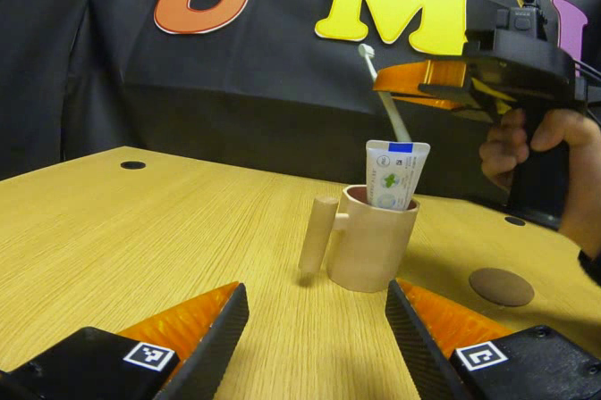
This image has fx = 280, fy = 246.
A person stands in front of the camera, facing it. Which of their hands, left or right, is farther from the toothpaste? Answer in JSON.

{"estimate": "right"}

With y growing downward, would a filter keeping objects whose y is greater than the y of the toothpaste keep the cup? Answer in JSON.

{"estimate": "yes"}

